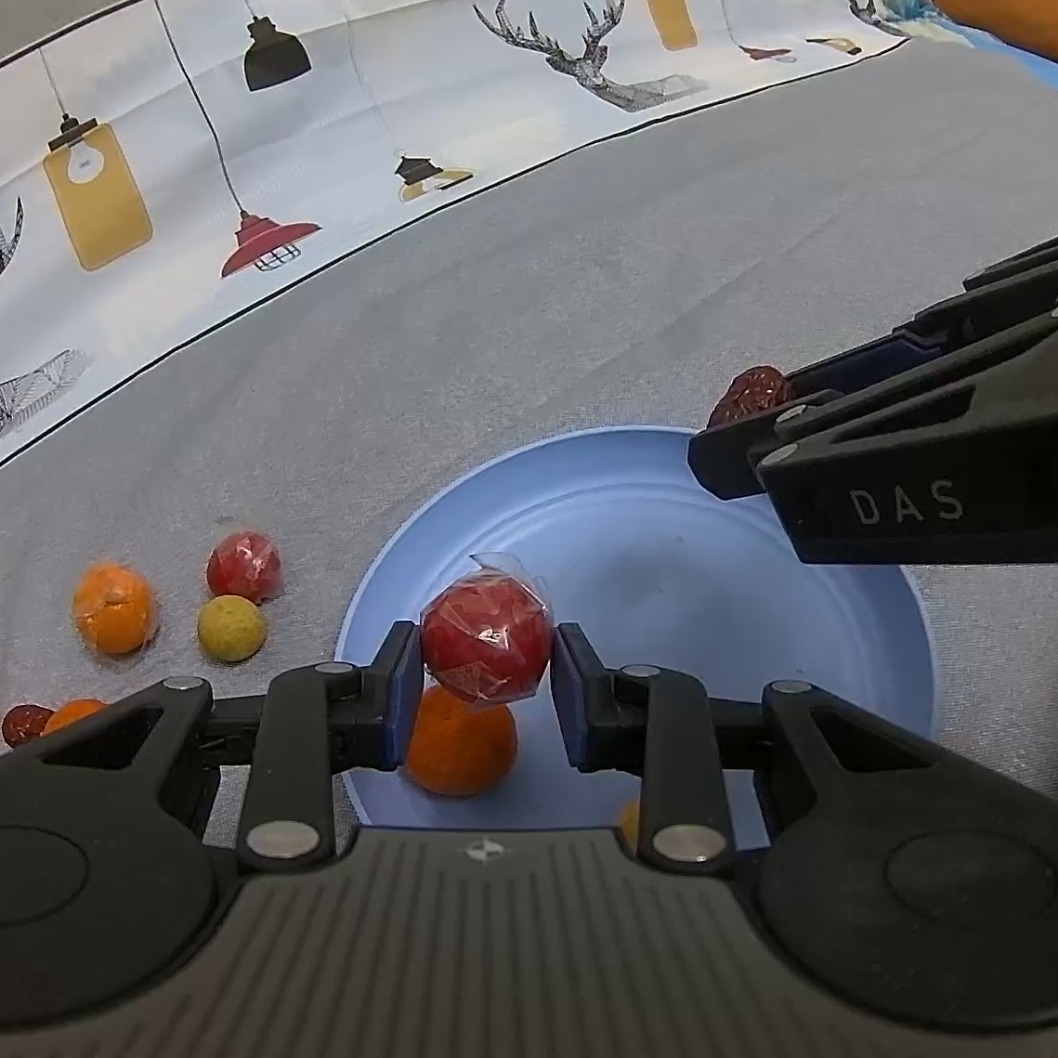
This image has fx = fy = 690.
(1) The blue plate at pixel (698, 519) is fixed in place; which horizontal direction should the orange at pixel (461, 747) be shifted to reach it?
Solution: right
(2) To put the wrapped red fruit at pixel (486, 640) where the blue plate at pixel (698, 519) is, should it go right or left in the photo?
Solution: right
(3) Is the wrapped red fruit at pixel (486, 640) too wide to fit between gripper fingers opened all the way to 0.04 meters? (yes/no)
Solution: no
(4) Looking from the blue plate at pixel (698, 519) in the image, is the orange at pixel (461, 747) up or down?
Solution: down
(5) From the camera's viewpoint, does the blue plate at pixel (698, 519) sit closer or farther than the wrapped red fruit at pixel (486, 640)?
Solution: farther
